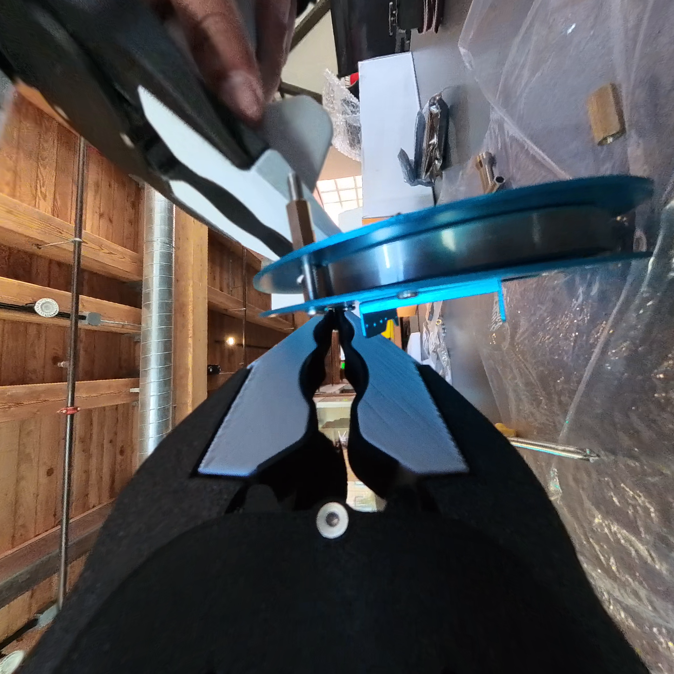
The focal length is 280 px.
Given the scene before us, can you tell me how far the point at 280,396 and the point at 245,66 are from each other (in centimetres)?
11.7

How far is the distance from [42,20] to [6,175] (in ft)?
10.662

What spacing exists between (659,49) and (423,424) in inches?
4.55

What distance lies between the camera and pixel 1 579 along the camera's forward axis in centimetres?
169.1

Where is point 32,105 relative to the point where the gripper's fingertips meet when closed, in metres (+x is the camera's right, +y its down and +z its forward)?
(-2.431, -1.832, 2.102)

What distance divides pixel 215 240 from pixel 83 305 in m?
2.767

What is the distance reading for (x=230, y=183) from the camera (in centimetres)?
11.3

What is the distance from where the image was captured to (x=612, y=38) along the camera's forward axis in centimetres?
8.7

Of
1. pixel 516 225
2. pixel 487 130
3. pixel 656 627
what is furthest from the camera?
pixel 487 130

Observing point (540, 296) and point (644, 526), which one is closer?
point (644, 526)

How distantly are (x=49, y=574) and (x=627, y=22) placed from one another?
3189mm

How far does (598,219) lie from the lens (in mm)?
66

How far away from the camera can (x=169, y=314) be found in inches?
106.30

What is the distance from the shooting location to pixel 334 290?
0.089m

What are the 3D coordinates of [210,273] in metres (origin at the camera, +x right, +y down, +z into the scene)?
(-2.017, -1.004, 4.506)

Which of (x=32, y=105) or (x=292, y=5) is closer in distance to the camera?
(x=292, y=5)

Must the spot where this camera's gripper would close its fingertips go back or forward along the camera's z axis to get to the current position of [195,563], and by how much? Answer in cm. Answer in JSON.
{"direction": "back", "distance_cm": 10.7}

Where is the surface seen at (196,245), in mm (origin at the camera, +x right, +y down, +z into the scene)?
(-1558, -1013, 3133)

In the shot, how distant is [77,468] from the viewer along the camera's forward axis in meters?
2.461

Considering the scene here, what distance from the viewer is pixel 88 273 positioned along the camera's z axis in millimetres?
2620

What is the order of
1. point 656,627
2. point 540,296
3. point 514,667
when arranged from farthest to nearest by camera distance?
point 540,296 → point 656,627 → point 514,667

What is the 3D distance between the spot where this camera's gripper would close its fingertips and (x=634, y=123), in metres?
0.121

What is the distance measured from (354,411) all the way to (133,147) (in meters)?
0.145

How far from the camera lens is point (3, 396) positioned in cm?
179.6

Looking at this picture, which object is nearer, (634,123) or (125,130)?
(634,123)

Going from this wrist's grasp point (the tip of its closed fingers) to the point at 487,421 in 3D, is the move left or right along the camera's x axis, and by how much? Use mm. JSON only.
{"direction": "right", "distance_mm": 40}

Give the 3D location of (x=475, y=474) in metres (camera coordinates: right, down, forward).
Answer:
(0.031, 0.031, 0.063)
